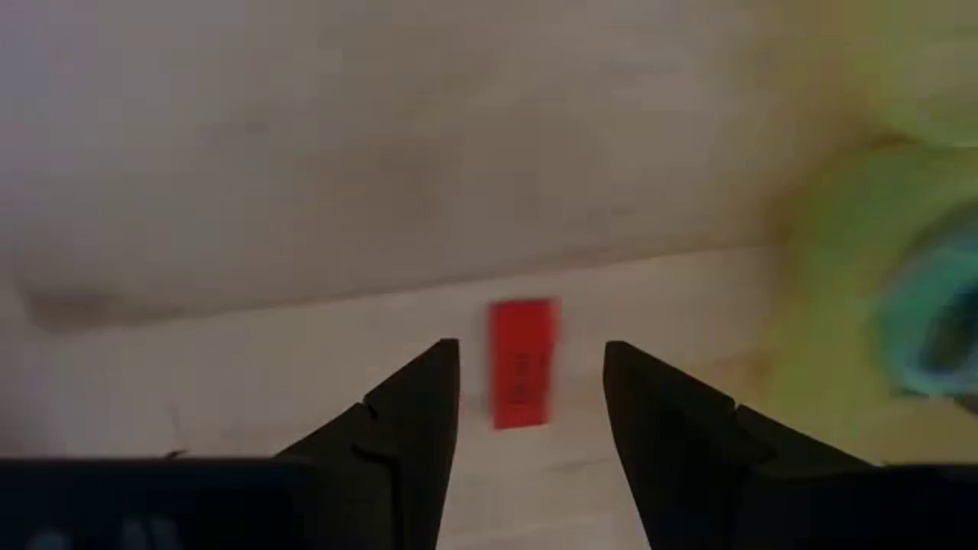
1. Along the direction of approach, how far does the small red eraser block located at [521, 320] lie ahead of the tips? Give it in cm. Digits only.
4.5
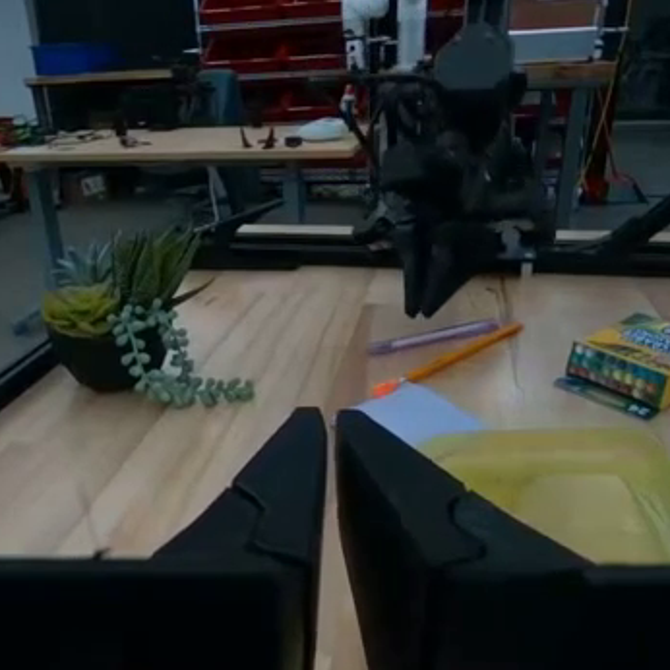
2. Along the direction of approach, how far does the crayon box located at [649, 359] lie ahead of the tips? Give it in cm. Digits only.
31.9
